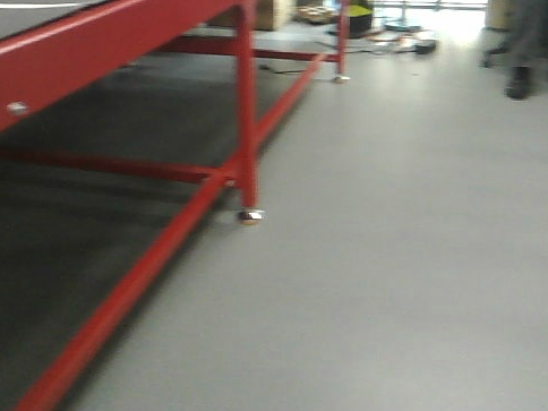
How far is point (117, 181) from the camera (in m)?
2.018
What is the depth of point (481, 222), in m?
1.712
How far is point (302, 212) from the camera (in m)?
1.822
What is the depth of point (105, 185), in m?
2.043
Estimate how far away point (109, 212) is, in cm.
179.4
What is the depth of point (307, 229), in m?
1.711
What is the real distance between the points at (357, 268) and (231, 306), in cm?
35.8
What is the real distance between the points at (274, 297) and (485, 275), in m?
0.559
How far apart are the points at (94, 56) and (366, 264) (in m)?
0.984
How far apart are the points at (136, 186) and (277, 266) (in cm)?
69.0
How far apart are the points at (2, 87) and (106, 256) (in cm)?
103.7
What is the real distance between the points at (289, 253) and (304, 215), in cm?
22.1
